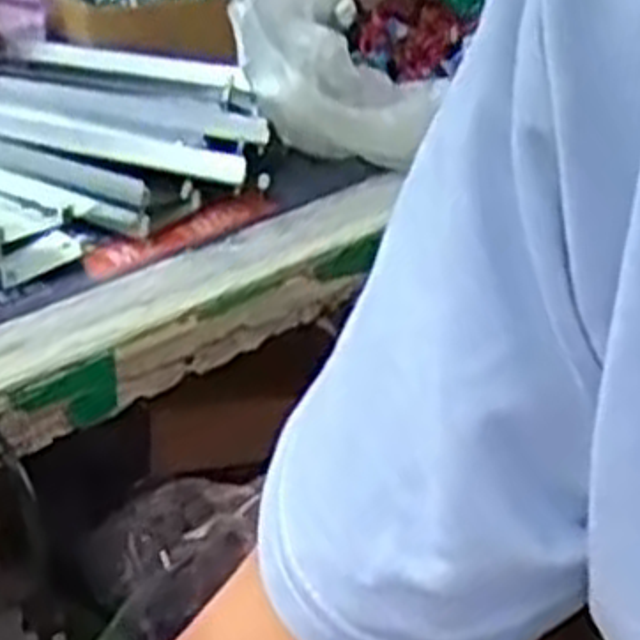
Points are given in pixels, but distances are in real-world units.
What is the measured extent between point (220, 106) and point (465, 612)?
51.6 centimetres

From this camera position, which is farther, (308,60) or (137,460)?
(137,460)

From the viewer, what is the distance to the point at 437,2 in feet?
3.067

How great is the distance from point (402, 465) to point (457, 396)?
0.027m

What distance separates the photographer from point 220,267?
2.256 ft

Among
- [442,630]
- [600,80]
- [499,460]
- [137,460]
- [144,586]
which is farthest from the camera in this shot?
[137,460]

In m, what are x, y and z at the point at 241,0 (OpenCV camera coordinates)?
(-0.048, -0.192, 0.782)

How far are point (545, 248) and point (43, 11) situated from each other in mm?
685

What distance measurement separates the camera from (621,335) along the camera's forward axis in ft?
0.771

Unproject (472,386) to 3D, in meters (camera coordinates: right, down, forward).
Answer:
(0.031, 0.014, 0.268)

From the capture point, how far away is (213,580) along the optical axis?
0.900 m

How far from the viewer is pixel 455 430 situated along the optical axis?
0.897 feet

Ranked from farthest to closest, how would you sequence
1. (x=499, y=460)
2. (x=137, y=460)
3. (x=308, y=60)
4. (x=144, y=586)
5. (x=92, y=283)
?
(x=137, y=460) → (x=144, y=586) → (x=308, y=60) → (x=92, y=283) → (x=499, y=460)

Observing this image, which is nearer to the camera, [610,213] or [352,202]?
[610,213]

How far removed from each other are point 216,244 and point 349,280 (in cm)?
7.6

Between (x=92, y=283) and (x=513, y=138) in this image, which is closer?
(x=513, y=138)

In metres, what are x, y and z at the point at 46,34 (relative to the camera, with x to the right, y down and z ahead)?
(-0.180, -0.189, 0.846)

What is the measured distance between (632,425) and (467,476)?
0.152 ft

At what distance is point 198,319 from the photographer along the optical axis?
0.653m

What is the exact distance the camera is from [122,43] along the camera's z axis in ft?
2.843

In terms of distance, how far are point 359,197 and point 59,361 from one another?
227mm

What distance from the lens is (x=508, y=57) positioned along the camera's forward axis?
25.4 centimetres

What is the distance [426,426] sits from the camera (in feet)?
0.925
